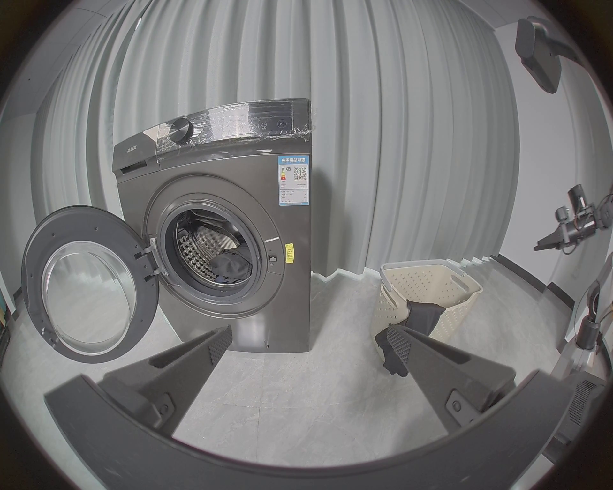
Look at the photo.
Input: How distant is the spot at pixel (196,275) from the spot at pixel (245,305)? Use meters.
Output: 0.218 m
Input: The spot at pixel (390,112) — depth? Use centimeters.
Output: 73.5 cm
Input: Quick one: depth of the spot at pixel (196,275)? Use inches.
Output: 20.5 in
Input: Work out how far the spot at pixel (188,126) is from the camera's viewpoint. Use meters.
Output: 0.268 m
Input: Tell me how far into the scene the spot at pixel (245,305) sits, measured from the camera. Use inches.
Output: 19.4 in
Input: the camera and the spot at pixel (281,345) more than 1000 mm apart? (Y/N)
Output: N
